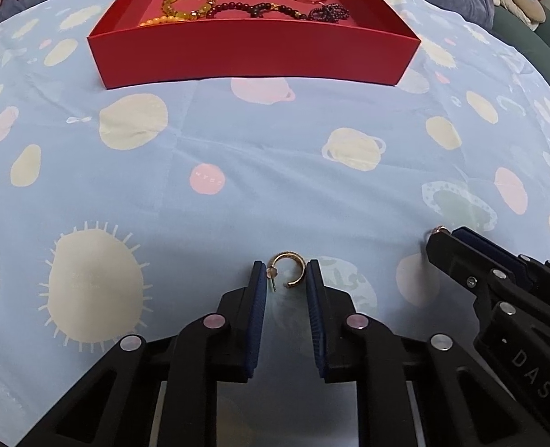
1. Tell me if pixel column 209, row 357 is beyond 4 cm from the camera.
yes
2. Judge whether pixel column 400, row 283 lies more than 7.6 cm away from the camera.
yes
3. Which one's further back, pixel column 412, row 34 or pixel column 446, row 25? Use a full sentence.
Comparing pixel column 412, row 34 with pixel column 446, row 25, the object at greater depth is pixel column 446, row 25.
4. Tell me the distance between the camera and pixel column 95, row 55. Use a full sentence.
The range from the camera to pixel column 95, row 55 is 13 cm.
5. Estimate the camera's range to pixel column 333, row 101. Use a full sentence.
Pixel column 333, row 101 has a depth from the camera of 18 cm.
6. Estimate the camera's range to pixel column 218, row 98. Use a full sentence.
Seen from the camera, pixel column 218, row 98 lies at a depth of 17 cm.
